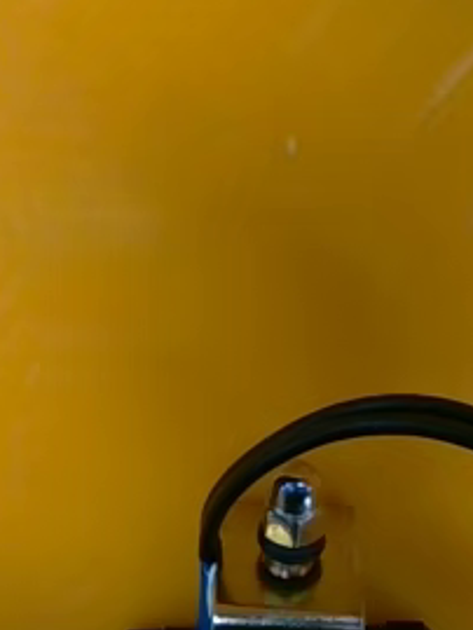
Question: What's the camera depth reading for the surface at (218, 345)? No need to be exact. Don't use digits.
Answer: Eighty-eight millimetres.

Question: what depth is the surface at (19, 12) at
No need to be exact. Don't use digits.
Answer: Seventy-four millimetres.

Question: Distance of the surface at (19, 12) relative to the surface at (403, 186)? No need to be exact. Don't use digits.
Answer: Thirty-six millimetres.

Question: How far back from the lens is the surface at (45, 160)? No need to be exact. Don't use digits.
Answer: Eighty millimetres.

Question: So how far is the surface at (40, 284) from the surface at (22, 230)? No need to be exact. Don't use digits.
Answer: Five millimetres.

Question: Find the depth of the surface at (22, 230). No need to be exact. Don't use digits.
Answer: Eighty-three millimetres.

